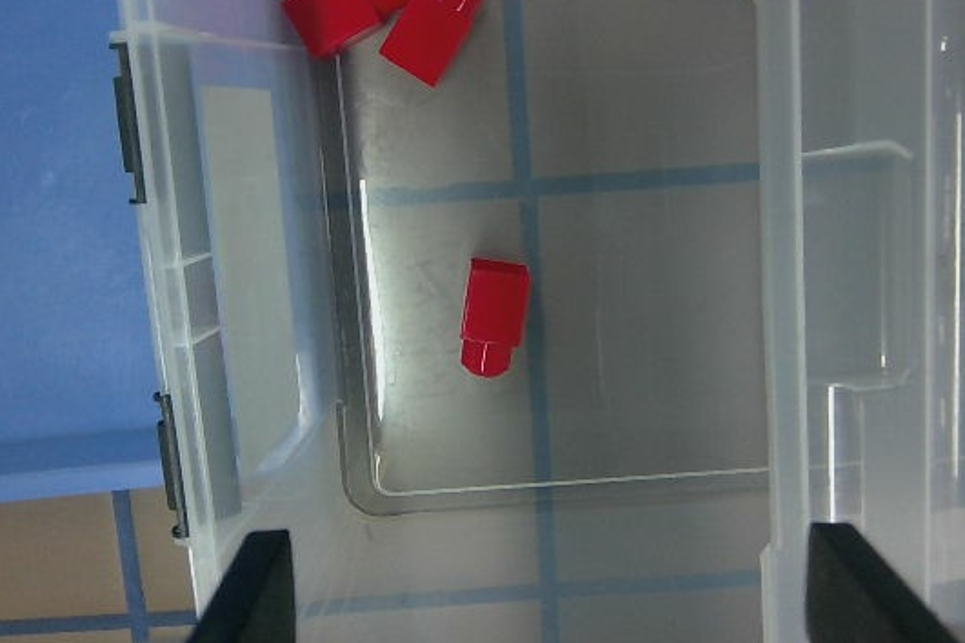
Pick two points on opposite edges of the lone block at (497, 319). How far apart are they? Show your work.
Real span ≈ 3.1 cm
Edges: (464, 315), (525, 323)
Apparent span = sqrt((525 - 464)^2 + (323 - 315)^2) = 62 px
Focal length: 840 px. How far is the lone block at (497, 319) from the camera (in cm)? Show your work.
Depth = focal length * real span / apparent span = 840 * 3.1 / 62 = 42.0 cm
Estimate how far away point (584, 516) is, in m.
0.48
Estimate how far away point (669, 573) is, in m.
0.48
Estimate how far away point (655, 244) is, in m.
0.45
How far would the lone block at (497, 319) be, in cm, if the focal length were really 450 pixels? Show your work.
Depth = focal length * real span / apparent span = 450 * 3.1 / 62 = 22.5 cm
